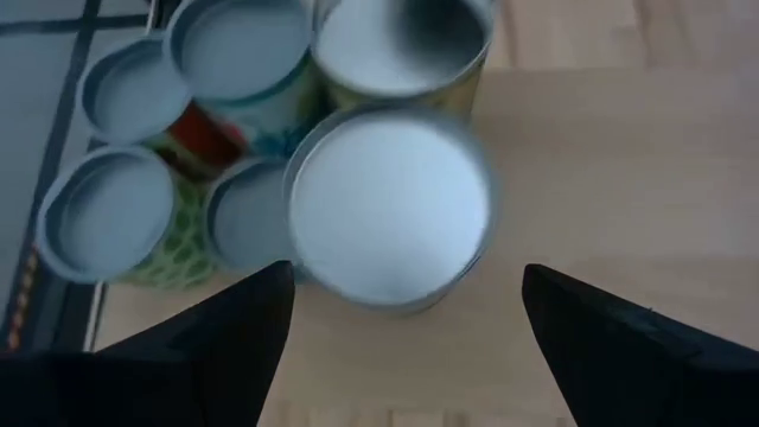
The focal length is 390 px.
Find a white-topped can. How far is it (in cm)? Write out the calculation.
Pixel: (389, 208)
Opposite edges: (287, 205), (495, 205)
Size in pixels = 495 − 287 = 208 px
Physical size ≈ 6.4 cm
Depth = focal length × physical size / size in pixels = 390 × 6.4 / 208 = 12.0 cm
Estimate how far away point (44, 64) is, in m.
1.578
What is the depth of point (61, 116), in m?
1.491
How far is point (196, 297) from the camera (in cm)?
21.6
